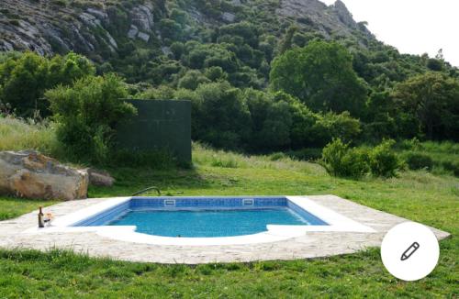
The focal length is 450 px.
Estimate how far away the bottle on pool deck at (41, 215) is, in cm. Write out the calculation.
Opposite edges: (40, 206), (41, 227)
True size ≈ 29.4 cm
Size in the image = √((41 - 40)² + (227 - 206)²) = 21 px
Distance from the camera = focal length × true size / size in the image = 450 × 29.4 / 21 = 630.0 cm
